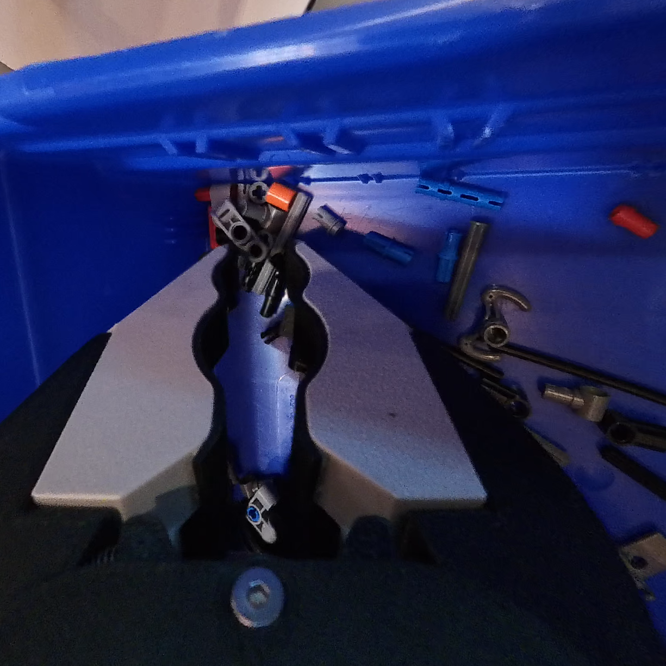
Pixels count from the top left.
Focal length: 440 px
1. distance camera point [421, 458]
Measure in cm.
7.4 cm
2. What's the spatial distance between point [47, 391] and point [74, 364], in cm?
0.7 cm
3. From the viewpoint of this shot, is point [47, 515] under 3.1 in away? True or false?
True
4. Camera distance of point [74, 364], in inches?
3.1 in
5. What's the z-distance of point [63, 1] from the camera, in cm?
13.6 cm
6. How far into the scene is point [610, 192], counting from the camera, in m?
0.129 m
